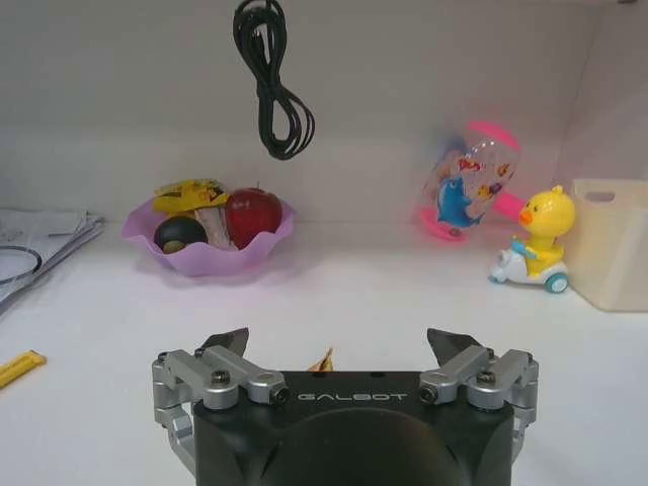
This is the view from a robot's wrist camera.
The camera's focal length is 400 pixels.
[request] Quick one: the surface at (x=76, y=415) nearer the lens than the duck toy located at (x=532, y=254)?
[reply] Yes
